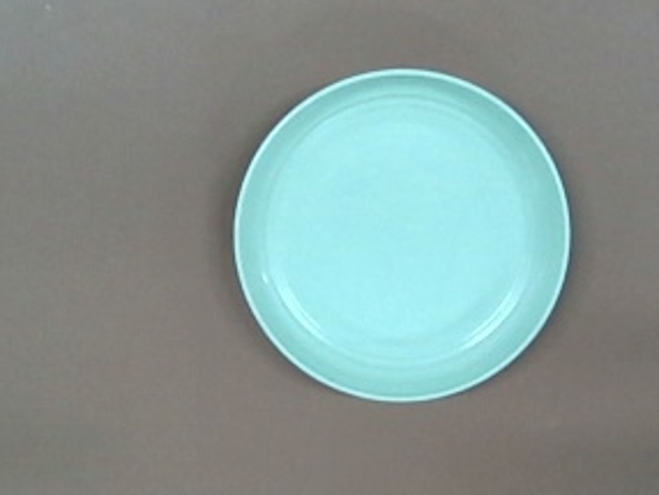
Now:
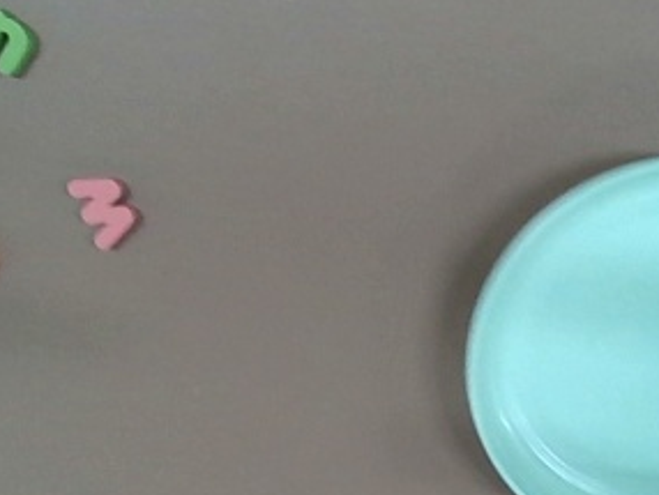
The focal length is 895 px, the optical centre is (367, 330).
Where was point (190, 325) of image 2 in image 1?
[24, 280]
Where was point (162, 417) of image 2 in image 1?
[17, 361]
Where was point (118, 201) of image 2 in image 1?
out of view
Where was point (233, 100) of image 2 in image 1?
[24, 92]
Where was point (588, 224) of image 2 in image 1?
[310, 142]
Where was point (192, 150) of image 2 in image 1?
[0, 138]
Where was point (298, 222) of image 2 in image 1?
[92, 180]
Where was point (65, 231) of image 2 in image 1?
out of view
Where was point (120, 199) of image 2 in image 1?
out of view
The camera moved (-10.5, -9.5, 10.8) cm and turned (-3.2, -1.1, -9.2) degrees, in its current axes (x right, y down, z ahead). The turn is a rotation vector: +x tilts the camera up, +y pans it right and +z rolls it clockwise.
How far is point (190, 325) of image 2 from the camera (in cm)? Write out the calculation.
In image 1: (24, 280)
Lens distortion: small
With the camera's turn undone = (24, 280) rotated by (3.2, 1.1, 9.2) degrees = (58, 177)
Disparity in y = 177 - 325 = -148 px
Pixels from centre = 177 - 330 = -153 px
Depth = (focal length · move down - pixels from centre · move ahead) / disparity = (895 · (-9.5) - (-153) · 10.8) / (-148) = (-8502.5 - (-1652.4)) / (-148) = -6850.1 / (-148) = 46.3 cm
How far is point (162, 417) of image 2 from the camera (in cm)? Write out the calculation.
In image 1: (17, 361)
Lens distortion: small
With the camera's turn undone = (17, 361) rotated by (3.2, 1.1, 9.2) degrees = (40, 257)
Disparity in y = 257 - 417 = -160 px
Pixels from centre = 257 - 330 = -73 px
Depth = (focal length · move down - pixels from centre · move ahead) / disparity = (895 · (-9.5) - (-73) · 10.8) / (-160) = (-8502.5 - (-788.4)) / (-160) = -7714.1 / (-160) = 48.2 cm
